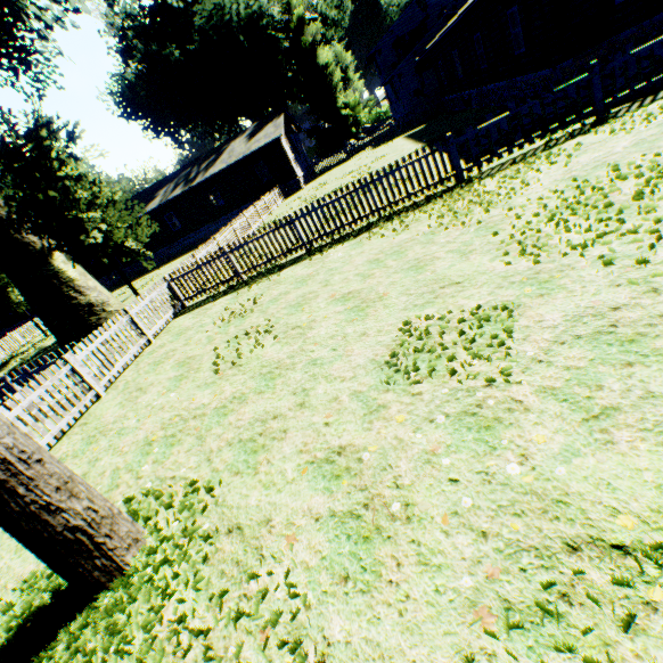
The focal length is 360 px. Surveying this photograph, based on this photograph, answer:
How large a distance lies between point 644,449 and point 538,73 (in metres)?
17.0

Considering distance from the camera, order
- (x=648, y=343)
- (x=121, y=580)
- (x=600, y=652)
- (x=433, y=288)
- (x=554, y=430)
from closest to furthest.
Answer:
(x=600, y=652) < (x=554, y=430) < (x=648, y=343) < (x=121, y=580) < (x=433, y=288)

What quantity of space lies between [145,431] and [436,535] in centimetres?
530

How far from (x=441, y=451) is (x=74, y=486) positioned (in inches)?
137

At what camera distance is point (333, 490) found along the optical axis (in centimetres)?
343

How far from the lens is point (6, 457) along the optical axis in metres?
3.08

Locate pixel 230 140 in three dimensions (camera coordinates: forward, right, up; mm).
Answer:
(33940, -9571, 18032)

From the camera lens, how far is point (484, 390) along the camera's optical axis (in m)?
3.63

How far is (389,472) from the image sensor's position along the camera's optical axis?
3.32 metres

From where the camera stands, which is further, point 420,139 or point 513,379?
point 420,139

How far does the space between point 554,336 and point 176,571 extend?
4361 millimetres

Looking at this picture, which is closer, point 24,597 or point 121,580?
point 121,580

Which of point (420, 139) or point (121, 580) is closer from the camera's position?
point (121, 580)

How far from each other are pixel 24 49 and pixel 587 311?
3540cm

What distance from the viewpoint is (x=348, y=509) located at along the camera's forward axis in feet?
10.5

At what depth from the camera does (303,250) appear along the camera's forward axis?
11804 mm

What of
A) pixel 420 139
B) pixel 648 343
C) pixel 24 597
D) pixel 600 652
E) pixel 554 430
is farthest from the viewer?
pixel 420 139

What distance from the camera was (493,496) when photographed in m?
2.75

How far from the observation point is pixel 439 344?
14.8 ft

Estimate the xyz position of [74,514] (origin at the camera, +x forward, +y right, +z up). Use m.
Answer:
(3.39, -2.43, -1.73)

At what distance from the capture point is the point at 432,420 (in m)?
3.60

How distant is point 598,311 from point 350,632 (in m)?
3.70

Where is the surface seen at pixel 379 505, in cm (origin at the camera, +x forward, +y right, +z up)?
(309, 40, -146)
